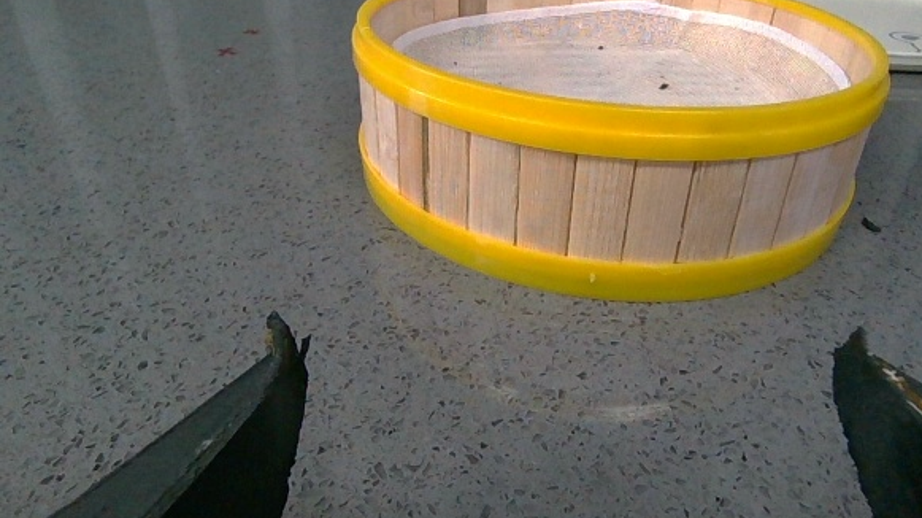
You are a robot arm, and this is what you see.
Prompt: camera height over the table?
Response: approximately 13.1 cm

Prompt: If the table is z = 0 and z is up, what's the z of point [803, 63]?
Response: approximately 4.4 cm

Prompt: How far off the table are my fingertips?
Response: approximately 5.9 cm

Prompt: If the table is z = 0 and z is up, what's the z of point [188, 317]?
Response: approximately 0.0 cm

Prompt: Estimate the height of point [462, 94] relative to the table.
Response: approximately 6.3 cm

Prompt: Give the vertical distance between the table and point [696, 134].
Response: approximately 6.1 cm

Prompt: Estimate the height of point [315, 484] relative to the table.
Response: approximately 0.0 cm

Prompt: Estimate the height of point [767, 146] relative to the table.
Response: approximately 5.6 cm

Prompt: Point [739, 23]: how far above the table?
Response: approximately 5.0 cm

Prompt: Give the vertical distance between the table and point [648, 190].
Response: approximately 4.2 cm

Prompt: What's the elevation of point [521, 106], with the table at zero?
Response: approximately 6.3 cm

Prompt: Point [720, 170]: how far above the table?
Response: approximately 4.9 cm

